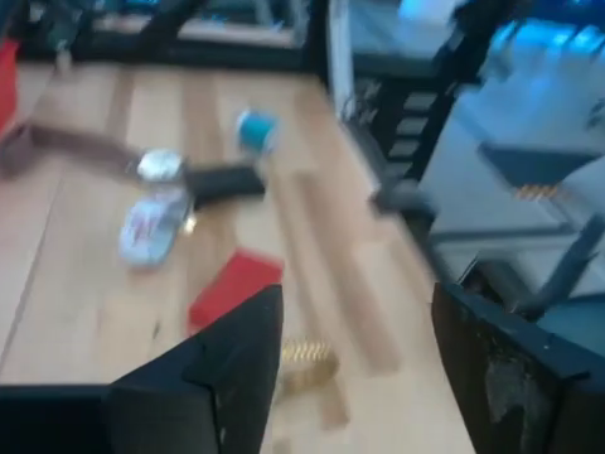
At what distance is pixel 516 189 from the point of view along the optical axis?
203.6 cm

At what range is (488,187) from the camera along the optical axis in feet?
6.70

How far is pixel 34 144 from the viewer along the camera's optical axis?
1.145ft

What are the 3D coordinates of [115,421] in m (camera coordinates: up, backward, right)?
(-0.017, -0.036, -0.016)

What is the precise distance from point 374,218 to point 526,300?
0.15m

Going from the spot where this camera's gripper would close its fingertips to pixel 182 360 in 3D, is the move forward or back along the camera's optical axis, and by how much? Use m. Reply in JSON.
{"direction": "back", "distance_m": 0.044}

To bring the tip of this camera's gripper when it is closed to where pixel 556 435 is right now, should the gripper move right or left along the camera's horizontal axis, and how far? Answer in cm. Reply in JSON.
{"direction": "right", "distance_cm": 2.1}

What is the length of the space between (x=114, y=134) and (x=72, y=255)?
0.16 m

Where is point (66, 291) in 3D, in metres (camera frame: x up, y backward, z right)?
(-0.040, -0.259, -0.146)

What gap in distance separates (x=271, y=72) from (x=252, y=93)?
3.07 inches

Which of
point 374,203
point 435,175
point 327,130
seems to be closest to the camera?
point 374,203

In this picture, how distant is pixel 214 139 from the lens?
414mm

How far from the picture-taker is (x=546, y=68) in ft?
11.71

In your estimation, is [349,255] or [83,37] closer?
[349,255]

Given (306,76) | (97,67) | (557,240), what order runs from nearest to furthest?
1. (97,67)
2. (306,76)
3. (557,240)

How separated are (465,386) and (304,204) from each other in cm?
27.7

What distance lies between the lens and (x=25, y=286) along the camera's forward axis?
257 mm

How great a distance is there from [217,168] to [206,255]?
0.09 metres

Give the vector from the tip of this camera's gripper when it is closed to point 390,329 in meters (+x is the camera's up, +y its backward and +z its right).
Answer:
(-0.048, -0.159, 0.042)

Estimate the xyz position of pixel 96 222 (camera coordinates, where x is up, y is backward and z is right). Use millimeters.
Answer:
(3, -307, -151)

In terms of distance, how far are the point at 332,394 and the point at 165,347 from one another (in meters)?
0.10

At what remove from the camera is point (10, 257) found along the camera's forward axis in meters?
0.27

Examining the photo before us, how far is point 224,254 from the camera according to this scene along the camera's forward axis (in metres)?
0.30

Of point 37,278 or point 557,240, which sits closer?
point 37,278

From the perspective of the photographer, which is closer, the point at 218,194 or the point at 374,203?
the point at 218,194

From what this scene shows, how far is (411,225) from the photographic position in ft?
1.16

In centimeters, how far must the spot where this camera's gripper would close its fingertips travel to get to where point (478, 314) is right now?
3.4
